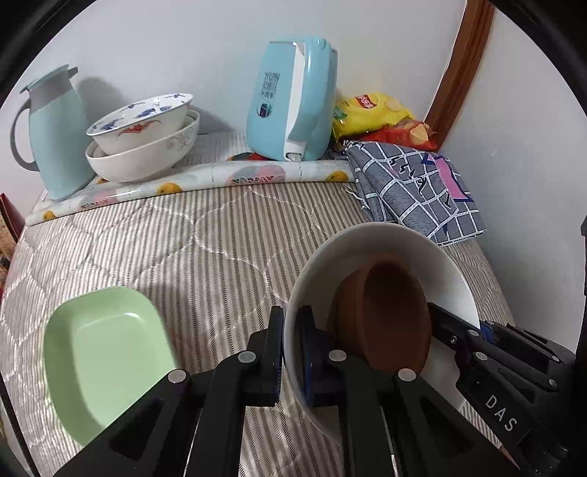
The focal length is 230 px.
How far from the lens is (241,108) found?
0.371m

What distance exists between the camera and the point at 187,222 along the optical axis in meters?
0.256

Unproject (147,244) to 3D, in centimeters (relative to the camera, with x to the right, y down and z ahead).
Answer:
(-16.9, -1.3, 23.0)

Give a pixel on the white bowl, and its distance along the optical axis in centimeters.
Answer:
[451,272], 11.7 centimeters

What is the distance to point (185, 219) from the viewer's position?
0.258m

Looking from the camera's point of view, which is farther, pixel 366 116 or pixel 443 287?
pixel 366 116

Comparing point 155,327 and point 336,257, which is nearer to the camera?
point 336,257

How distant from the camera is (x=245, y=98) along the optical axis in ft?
1.166

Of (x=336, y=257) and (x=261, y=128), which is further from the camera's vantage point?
(x=261, y=128)

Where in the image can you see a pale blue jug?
(55, 136)

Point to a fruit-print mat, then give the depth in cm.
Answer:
(220, 178), 27.9 cm

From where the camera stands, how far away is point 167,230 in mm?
244

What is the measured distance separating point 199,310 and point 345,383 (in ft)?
0.568

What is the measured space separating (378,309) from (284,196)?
22.4 cm

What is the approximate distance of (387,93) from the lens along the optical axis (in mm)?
394

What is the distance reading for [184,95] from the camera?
27.8 centimetres

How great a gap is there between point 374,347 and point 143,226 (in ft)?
0.921

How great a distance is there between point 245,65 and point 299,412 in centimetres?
51.1

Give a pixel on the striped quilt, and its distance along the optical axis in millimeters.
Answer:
[183, 250], 234 millimeters

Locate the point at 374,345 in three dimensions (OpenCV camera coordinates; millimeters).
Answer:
(45, 47, 106)

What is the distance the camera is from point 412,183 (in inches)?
12.12
